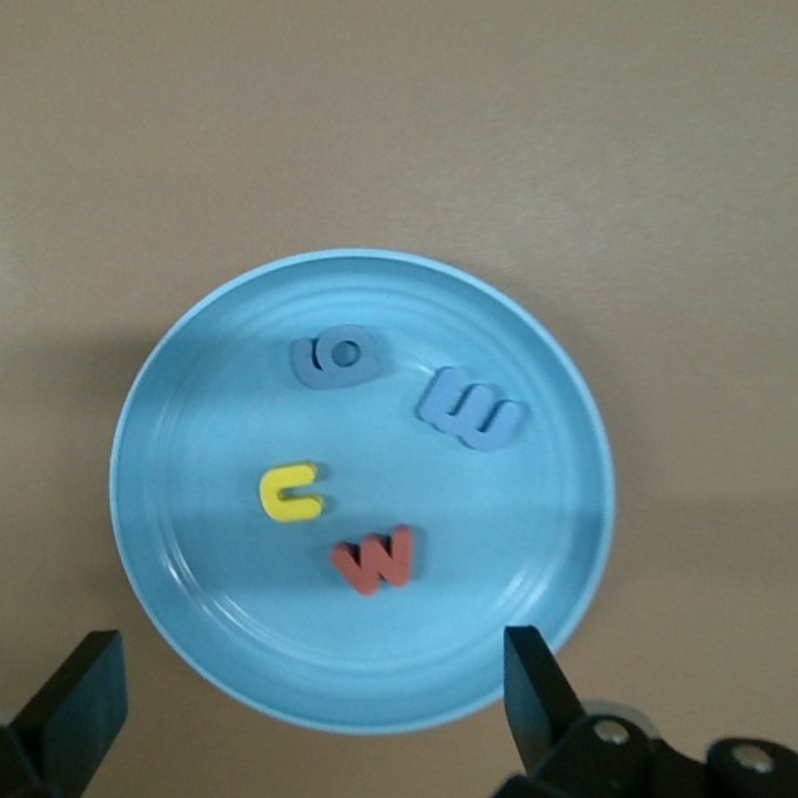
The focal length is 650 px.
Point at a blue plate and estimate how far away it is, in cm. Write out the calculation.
Location: (221, 657)
Edges: (110, 492), (614, 492)
Apparent size = 614 - 110 = 504 px
Physical size ≈ 19.4 cm
Distance = focal length * physical size / apparent size = 650 * 19.4 / 504 = 25.0 cm
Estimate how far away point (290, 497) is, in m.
0.27
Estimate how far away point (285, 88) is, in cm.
24.8
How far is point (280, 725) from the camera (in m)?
0.29
